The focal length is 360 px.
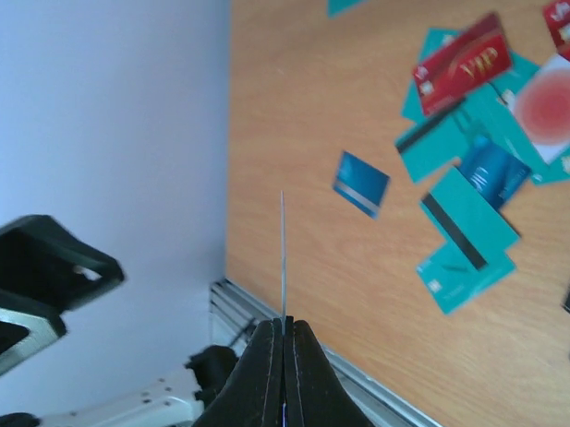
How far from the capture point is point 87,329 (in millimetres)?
723

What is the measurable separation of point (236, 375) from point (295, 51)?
0.540 metres

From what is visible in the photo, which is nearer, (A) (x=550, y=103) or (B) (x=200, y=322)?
(A) (x=550, y=103)

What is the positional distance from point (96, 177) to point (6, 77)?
0.214 m

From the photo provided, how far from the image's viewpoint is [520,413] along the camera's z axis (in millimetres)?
295

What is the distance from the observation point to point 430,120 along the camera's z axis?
1.147 feet

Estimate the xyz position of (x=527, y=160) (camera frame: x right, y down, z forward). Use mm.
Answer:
(187, -41, 279)

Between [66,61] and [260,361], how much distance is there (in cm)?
75.2

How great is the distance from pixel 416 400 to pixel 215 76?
0.708m

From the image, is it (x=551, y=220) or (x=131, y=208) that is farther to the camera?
(x=131, y=208)

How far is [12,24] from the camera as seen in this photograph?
23.22 inches

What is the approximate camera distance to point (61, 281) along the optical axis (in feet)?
0.757

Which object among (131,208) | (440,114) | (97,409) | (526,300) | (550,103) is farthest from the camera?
(131,208)

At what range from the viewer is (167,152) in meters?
0.759

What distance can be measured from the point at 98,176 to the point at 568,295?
723 millimetres

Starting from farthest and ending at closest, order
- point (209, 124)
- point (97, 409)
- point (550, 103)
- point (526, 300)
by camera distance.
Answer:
point (209, 124), point (97, 409), point (526, 300), point (550, 103)

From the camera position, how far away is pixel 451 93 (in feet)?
1.082

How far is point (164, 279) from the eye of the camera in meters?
0.796

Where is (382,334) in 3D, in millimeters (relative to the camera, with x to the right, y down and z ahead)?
(111, 138, 417)

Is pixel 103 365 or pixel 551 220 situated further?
pixel 103 365

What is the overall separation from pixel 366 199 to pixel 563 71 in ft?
0.710

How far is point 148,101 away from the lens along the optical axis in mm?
724

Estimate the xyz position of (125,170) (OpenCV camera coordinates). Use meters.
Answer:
(-0.319, -0.087, 0.718)
